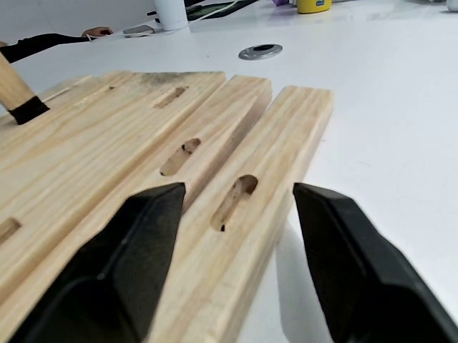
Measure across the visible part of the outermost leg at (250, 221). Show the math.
Actual span ≈ 3.9 cm
Endpoints: (197, 199), (280, 234)
Apparent span = √((280 - 197)² + (234 - 199)²) = 90 px
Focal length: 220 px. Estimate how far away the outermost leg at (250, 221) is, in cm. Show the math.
Depth = focal length · actual span / apparent span = 220 · 3.9 / 90 = 9.5 cm
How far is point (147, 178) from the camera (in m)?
0.113
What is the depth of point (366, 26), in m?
0.318
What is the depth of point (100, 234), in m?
0.061
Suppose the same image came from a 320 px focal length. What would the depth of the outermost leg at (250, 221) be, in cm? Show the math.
Depth = focal length · actual span / apparent span = 320 · 3.9 / 90 = 13.9 cm
